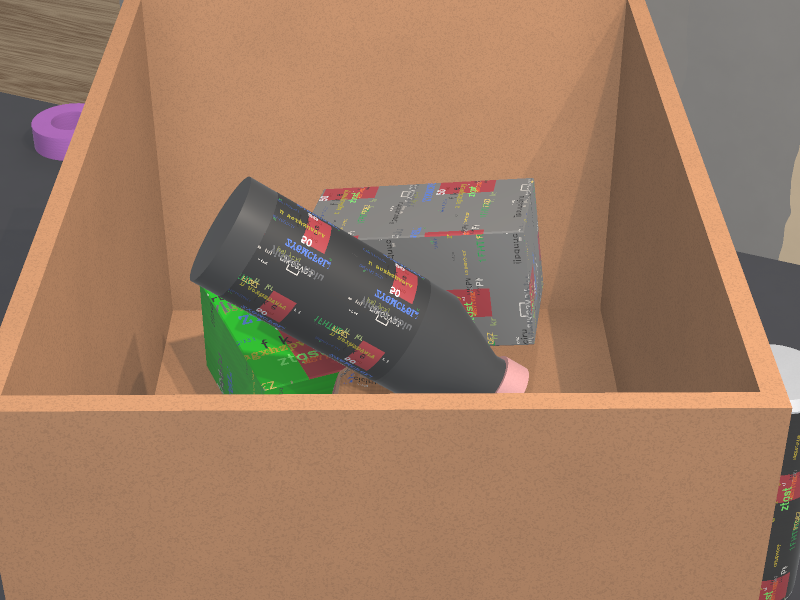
Which sits in front relative to the camera, the bottle at (346,299) or the surface at (134,390)?
the bottle at (346,299)

Are the camera and the surface at (598,240) separated by more than 200 centimeters?
no

depth from camera for the surface at (137,577)
59.9 centimeters

How far away from the viewer does the surface at (610,399) sit?
55.9 centimeters

How far from the camera would you say the surface at (441,140) is?
93.1 centimeters

